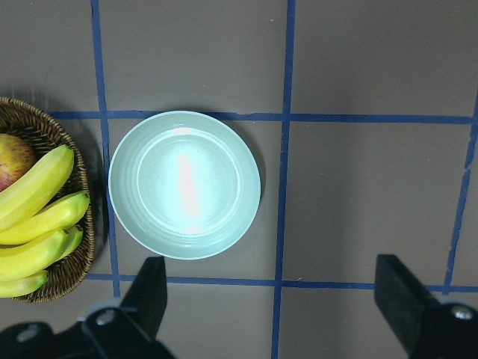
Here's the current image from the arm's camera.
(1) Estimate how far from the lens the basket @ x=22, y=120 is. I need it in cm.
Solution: 44.7 cm
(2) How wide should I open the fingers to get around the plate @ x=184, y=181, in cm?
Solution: 19.8 cm
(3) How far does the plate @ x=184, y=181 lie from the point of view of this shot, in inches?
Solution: 18.4 in
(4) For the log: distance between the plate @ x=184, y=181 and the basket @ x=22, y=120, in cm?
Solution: 22.1 cm
